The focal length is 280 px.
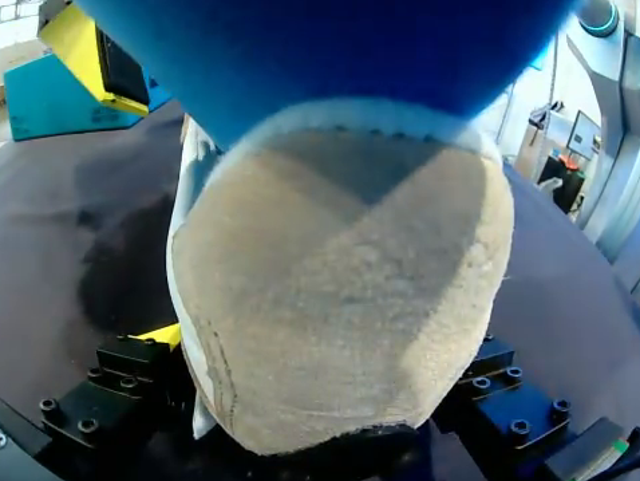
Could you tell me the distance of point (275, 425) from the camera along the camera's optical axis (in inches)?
2.05

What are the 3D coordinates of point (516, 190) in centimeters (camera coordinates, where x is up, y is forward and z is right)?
(6.5, 33.8, 28.8)

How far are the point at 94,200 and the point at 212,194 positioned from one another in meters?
0.224

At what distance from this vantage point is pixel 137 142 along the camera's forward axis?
28.1cm

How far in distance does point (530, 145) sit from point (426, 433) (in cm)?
322.1

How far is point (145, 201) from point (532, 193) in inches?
19.51

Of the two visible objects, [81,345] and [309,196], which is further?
[81,345]

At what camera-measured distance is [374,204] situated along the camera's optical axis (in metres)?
0.044

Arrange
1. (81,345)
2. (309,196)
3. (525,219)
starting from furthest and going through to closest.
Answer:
(525,219)
(81,345)
(309,196)

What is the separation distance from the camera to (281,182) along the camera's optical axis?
4.4 centimetres

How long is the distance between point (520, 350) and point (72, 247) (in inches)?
11.97

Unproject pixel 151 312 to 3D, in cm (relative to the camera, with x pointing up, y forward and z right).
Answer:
(-4.0, 12.6, -8.7)

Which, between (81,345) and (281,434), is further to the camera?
(81,345)

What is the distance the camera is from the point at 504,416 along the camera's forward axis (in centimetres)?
4.7

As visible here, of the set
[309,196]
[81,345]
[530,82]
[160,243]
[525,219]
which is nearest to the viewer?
[309,196]

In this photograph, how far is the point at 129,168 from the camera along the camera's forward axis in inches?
9.12

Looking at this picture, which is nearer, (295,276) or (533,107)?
(295,276)

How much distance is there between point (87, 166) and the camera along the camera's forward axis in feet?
0.731

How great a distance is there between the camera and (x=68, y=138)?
277 millimetres

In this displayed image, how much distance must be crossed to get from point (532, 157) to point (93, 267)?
10.630 ft

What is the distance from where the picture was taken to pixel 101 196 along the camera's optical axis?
7.45 inches

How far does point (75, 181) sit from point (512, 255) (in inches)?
16.62

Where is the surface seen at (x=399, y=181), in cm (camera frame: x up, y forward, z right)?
(0.9, 4.4, 1.3)
